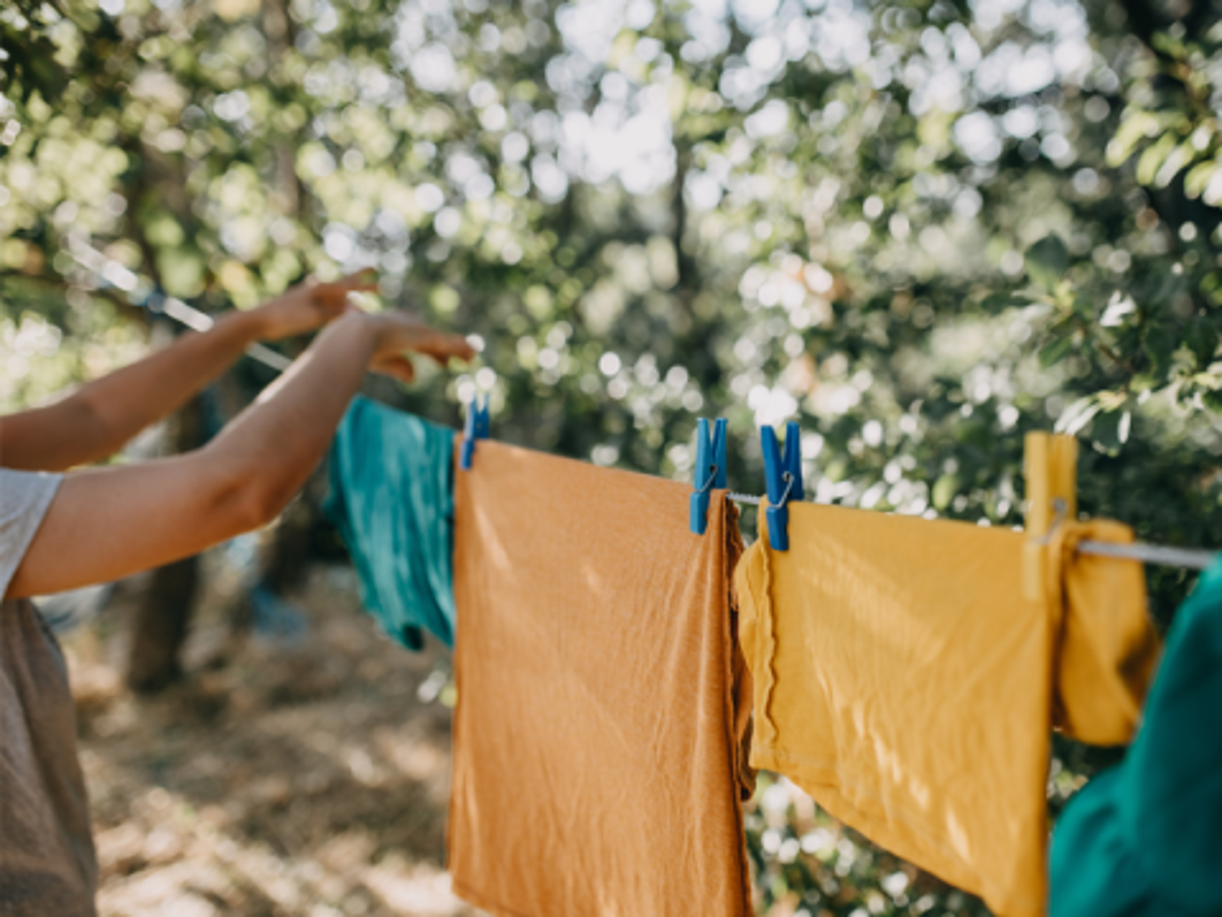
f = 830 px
checking depth order, the blue clothespin at 782,480 or the hanging laundry at 398,518 nearer the camera?
=> the blue clothespin
Which has more distance from the camera: the surface at 836,528 or the surface at 777,146?
=> the surface at 777,146
Depth of the surface at 1108,574 from the viewer?
=> approx. 40.8 cm
